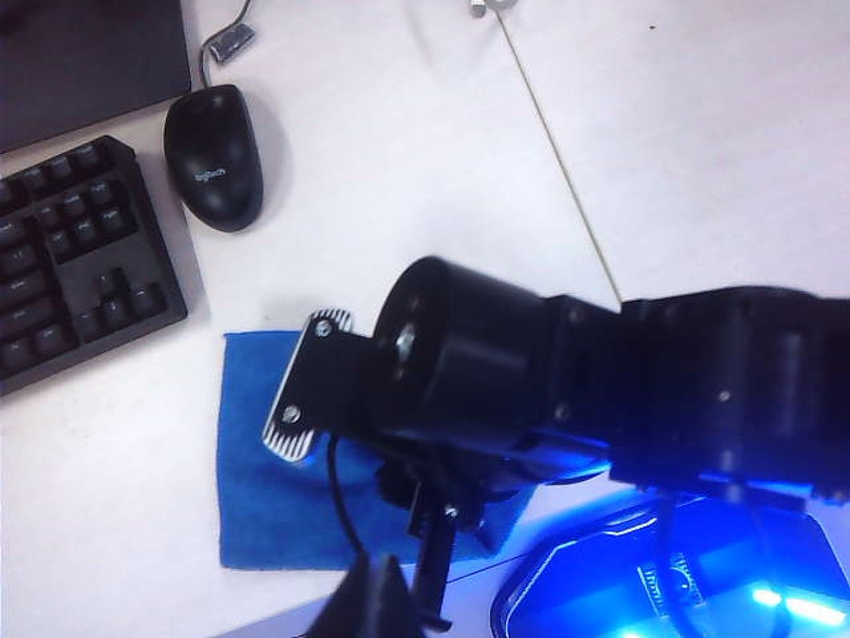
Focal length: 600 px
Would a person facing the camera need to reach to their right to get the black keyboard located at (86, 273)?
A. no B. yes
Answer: B. yes
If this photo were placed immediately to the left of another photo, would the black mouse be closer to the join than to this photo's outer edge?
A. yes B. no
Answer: B. no
